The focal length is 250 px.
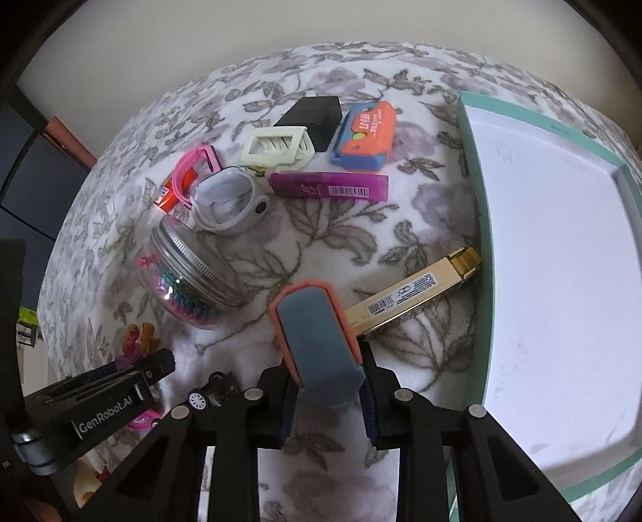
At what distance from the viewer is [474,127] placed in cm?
15.6

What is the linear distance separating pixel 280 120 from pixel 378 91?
11.7cm

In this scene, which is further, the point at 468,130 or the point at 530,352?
the point at 468,130

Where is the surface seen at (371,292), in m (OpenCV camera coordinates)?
(0.026, 0.005, 0.139)

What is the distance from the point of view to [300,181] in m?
0.16

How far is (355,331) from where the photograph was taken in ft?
0.37

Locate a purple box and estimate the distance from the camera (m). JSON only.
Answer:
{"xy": [329, 187], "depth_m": 0.153}

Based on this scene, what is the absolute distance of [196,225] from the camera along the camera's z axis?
189 millimetres

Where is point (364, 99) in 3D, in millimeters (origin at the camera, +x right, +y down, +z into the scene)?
(39, -184, 196)

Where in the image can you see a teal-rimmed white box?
(561,281)

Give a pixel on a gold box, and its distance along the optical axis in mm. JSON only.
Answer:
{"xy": [413, 297], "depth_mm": 113}

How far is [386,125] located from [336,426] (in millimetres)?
204

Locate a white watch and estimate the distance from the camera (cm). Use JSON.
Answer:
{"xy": [229, 201], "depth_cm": 18.8}

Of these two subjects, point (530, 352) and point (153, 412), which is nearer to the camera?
point (530, 352)

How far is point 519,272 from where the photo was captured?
11.8 centimetres

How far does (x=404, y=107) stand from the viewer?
181 millimetres

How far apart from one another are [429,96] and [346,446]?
0.30m

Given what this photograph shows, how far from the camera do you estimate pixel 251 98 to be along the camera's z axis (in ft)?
0.79

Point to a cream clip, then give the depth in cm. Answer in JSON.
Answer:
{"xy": [277, 149], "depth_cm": 16.8}

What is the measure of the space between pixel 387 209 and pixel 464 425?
0.13m

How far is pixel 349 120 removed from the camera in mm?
164

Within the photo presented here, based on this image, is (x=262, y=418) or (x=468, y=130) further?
(x=468, y=130)
